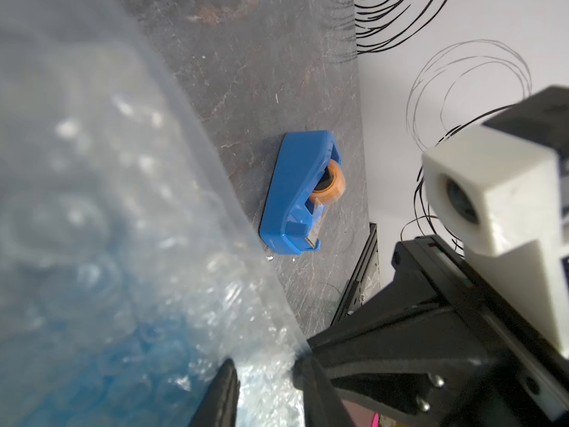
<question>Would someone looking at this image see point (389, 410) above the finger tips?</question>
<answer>no</answer>
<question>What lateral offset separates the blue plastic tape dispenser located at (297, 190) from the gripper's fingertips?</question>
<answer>right: 0.027 meters</answer>
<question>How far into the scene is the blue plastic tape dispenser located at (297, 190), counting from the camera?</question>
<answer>0.245 meters</answer>
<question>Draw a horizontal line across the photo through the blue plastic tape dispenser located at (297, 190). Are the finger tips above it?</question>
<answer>no</answer>
